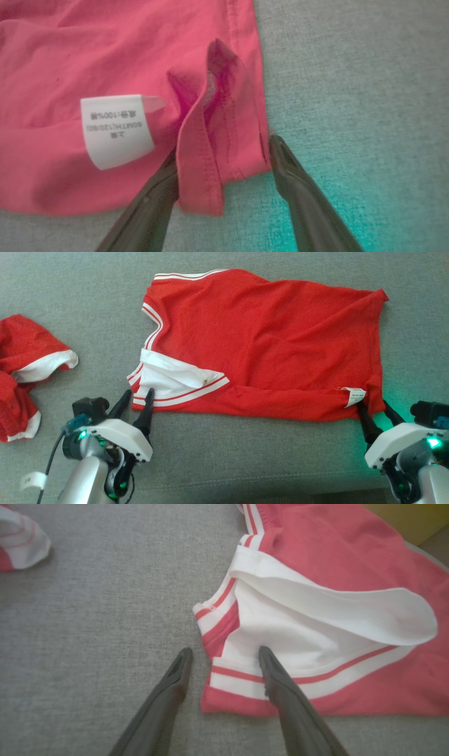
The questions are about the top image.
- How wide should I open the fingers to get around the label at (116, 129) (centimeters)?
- Around 2.5 cm across.
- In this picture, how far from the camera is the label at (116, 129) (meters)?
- 0.078 m.
